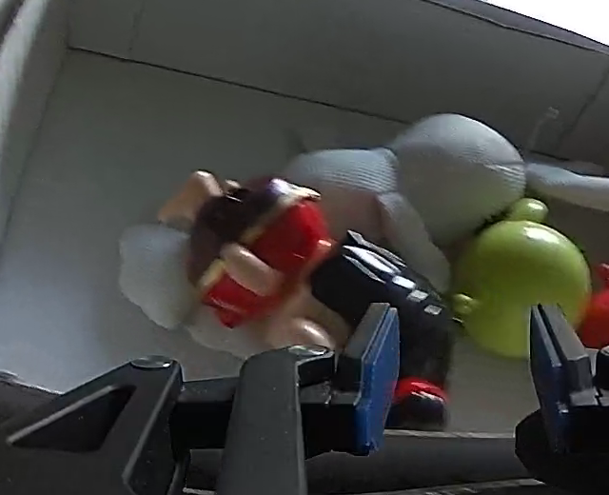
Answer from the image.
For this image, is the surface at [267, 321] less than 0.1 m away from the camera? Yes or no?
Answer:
No.
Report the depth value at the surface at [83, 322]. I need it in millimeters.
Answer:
Roughly 224 mm.
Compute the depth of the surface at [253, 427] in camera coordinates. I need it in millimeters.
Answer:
That's 88 mm.
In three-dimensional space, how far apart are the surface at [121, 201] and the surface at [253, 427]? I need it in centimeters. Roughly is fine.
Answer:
About 18 cm.
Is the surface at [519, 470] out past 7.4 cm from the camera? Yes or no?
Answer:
Yes.
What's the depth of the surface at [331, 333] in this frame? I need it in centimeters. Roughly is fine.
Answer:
It's about 19 cm away.
